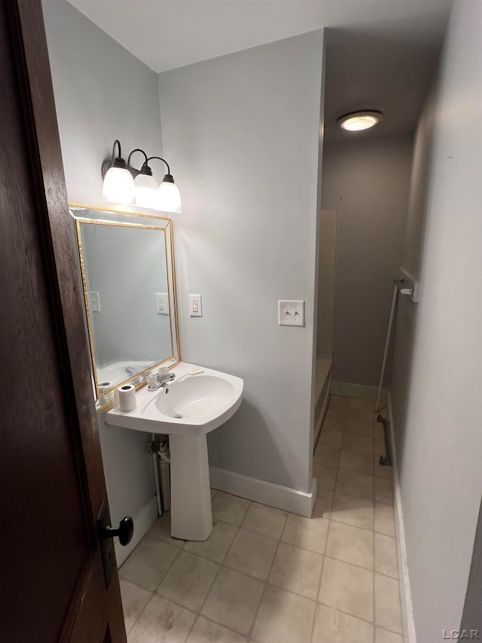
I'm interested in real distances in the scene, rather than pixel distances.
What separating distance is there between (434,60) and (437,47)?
0.12 meters

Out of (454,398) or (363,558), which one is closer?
(454,398)

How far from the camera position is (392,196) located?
2.61 metres

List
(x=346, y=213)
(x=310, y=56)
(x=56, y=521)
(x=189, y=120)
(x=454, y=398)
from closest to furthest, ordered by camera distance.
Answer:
(x=56, y=521) < (x=454, y=398) < (x=310, y=56) < (x=189, y=120) < (x=346, y=213)

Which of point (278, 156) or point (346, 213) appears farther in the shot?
point (346, 213)

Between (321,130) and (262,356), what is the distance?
110 cm

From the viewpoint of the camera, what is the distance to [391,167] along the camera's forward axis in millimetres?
2566

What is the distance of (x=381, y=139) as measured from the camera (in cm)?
256

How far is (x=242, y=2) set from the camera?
3.72 ft

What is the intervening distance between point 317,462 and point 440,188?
5.86 ft

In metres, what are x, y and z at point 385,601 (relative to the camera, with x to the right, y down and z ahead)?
(0.61, 1.17, 1.32)

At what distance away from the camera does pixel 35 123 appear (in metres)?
0.48

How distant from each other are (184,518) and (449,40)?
2377mm

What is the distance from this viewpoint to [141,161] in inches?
60.3

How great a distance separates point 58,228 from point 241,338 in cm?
125

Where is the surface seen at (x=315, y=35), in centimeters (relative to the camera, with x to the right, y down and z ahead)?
(31, -117, 130)

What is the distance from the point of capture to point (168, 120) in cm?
162

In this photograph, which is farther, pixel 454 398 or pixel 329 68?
pixel 329 68

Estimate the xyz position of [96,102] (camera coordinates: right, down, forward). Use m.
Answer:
(-0.58, -0.88, 1.27)

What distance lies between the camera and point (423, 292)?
1437mm

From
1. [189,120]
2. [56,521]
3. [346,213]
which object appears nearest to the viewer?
[56,521]

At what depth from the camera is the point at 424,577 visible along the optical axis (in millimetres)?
1022

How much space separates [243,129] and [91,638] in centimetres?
175
